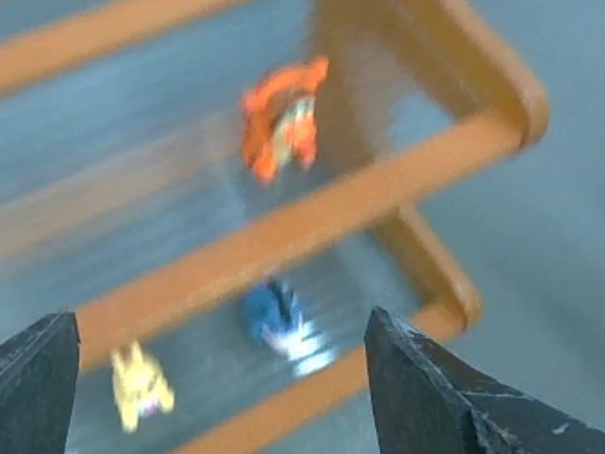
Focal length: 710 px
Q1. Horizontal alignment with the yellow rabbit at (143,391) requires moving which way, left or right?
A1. Left.

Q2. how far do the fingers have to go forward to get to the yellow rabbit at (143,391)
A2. 0.082m.

